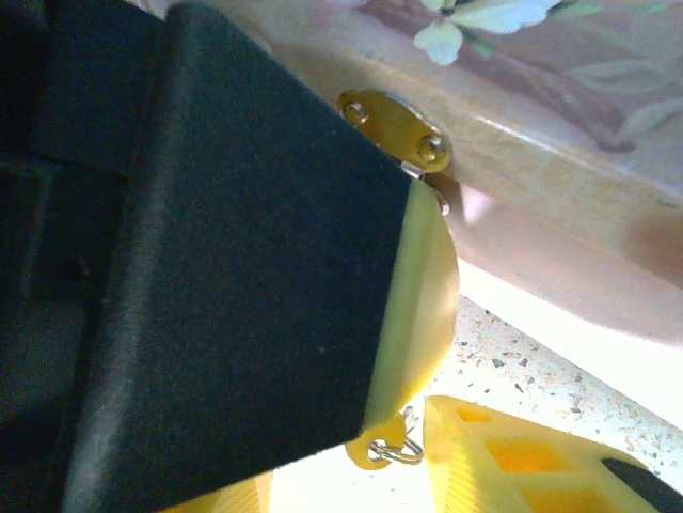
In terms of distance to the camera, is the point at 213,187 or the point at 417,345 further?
the point at 417,345

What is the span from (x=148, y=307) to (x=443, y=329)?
5.0cm

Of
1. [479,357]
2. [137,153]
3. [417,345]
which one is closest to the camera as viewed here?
[137,153]

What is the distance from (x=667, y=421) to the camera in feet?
0.485

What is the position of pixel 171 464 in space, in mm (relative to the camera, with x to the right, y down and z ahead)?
(-19, 22, 45)

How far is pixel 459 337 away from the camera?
0.173 meters

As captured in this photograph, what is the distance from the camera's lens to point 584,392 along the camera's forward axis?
0.515 feet

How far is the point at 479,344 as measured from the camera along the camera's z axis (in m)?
0.170

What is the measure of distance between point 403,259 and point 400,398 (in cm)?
2.2

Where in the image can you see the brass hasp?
(393, 124)

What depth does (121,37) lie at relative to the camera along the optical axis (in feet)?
0.145

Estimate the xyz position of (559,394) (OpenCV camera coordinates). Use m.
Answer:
(0.083, 0.051, 0.159)

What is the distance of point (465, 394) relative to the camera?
0.169 meters

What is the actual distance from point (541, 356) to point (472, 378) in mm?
28

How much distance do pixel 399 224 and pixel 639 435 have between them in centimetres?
14.9

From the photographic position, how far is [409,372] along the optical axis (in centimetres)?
6.6

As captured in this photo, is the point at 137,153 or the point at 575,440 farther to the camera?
the point at 575,440

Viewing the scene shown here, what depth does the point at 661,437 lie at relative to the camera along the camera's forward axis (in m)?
0.148

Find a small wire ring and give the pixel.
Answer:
(393, 451)
